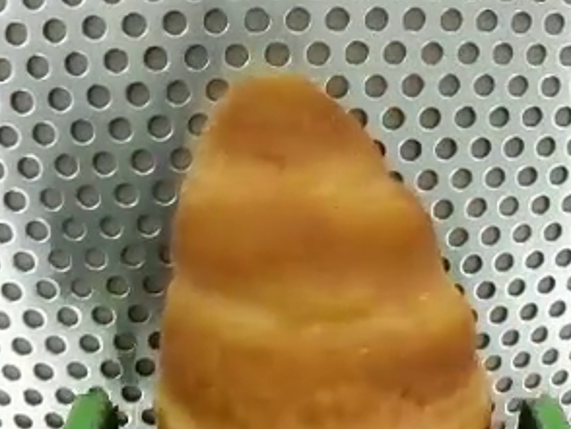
Input: Point x=14, y=303 vs the croissant at x=315, y=338: how much deeper into the scene is the first? [centimeters] Number only.
Output: 3.7
Input: Which sits in front relative to the camera, point x=403, y=222 or point x=14, y=216?
Output: point x=403, y=222
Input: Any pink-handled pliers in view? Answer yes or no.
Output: no
